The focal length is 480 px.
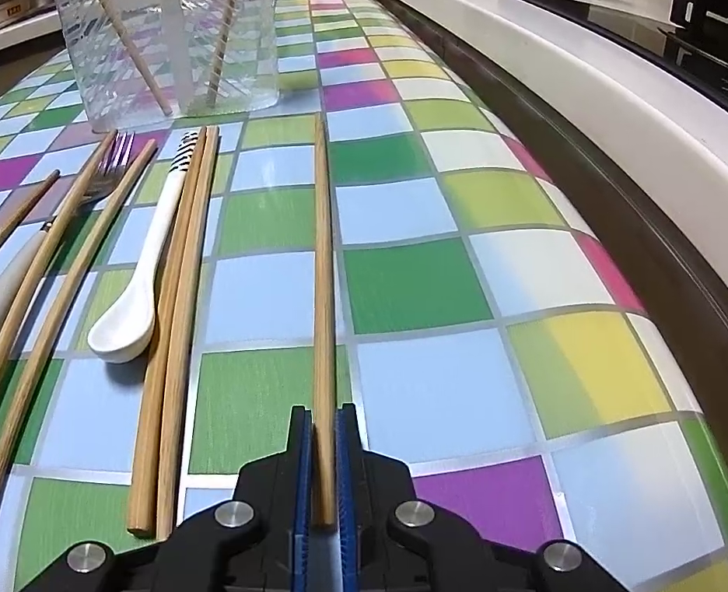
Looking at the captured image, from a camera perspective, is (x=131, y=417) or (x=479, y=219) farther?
(x=479, y=219)

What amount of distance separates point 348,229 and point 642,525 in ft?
0.510

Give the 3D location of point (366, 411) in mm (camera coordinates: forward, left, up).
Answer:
(137, -1, -33)

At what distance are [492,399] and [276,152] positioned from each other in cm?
18.2

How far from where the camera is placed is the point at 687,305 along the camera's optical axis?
18.1 cm

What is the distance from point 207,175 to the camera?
8.97 inches

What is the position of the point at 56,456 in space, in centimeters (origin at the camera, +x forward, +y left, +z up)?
(11.9, 9.4, -4.9)

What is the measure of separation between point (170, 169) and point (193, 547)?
214mm

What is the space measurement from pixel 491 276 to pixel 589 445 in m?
0.075

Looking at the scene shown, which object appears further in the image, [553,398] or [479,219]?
[479,219]

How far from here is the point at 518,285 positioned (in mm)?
172

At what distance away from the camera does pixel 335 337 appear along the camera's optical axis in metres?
0.157

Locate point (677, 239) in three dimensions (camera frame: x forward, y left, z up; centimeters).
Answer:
(18.5, -14.5, 2.6)

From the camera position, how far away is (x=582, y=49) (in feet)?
0.876

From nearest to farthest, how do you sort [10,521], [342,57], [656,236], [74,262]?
[10,521], [74,262], [656,236], [342,57]

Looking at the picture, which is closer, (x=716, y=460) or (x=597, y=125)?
(x=716, y=460)

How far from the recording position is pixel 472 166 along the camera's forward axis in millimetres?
232

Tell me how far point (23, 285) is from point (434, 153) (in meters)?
0.208

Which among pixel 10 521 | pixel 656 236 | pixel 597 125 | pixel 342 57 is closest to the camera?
pixel 10 521

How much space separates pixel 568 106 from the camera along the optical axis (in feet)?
0.835

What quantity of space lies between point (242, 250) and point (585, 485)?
15.2 centimetres

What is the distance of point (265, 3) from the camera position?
0.259m

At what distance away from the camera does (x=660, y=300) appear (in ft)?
0.616
